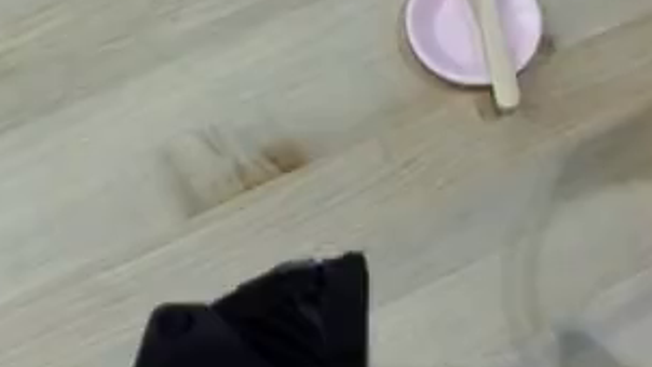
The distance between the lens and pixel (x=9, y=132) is 18.2 inches.
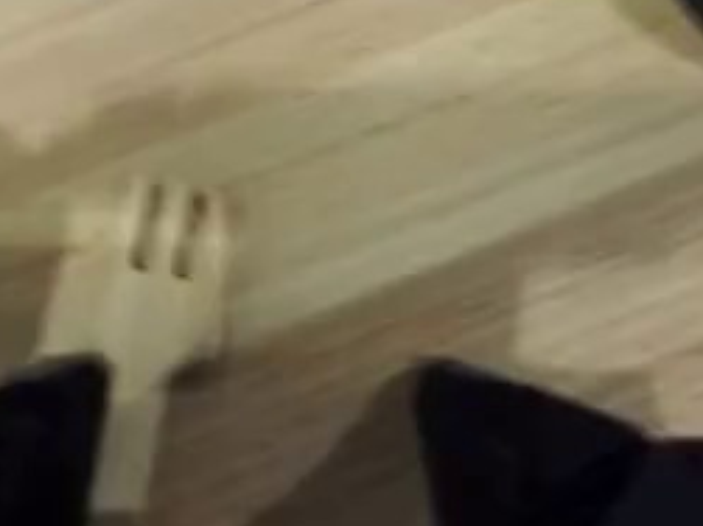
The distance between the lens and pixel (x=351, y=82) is 8.5 inches.
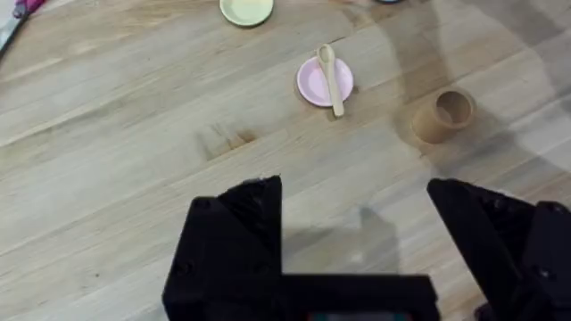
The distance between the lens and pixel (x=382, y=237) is 16.5 inches.
